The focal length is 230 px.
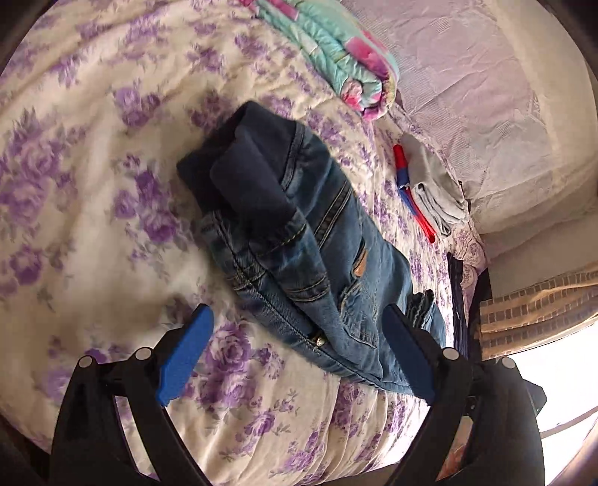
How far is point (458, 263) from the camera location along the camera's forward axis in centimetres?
74.0

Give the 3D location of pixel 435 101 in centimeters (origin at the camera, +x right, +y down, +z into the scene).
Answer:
(49.0, -51.0, 58.2)

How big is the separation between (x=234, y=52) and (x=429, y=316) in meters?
0.454

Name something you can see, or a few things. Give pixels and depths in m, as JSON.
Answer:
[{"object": "jeans", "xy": [299, 243], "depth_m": 0.107}]

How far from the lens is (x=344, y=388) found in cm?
18.1

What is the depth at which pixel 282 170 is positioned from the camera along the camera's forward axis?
5.32 inches

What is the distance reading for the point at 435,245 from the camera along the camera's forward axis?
1.958 ft

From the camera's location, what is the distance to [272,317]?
12.1 centimetres

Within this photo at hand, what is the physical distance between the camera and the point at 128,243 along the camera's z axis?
0.090m

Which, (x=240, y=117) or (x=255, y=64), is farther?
(x=255, y=64)

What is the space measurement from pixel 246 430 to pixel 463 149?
0.965 metres

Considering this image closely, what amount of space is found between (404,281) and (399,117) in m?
0.638

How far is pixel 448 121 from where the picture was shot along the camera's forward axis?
60.6 cm

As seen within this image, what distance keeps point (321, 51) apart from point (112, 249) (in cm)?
44.0

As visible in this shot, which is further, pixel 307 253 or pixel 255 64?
pixel 255 64

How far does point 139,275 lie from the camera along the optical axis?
9.1 centimetres

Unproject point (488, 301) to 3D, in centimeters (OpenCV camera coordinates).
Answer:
(87.9, 25.6, 76.1)

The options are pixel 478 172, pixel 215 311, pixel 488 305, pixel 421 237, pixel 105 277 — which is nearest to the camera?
pixel 105 277
